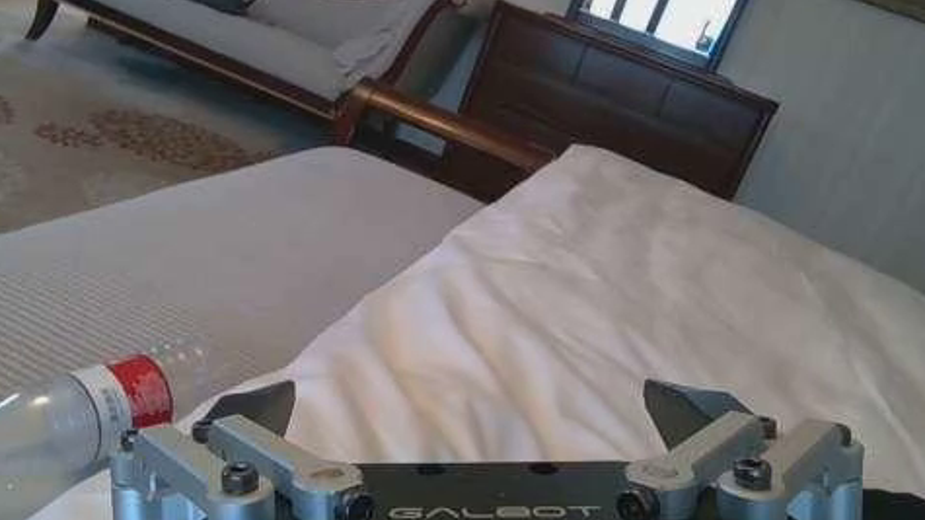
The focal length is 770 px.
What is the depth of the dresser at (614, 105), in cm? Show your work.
True size ~ 110.4 cm
Edges: (479, 56), (752, 155)
Apparent size = sqrt((752 - 479)**2 + (155 - 56)**2) = 290 px
Distance from the camera = focal length * true size / apparent size = 770 * 110.4 / 290 = 293.1 cm
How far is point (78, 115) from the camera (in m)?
2.56
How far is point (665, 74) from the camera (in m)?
2.88
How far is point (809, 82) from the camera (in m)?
3.16
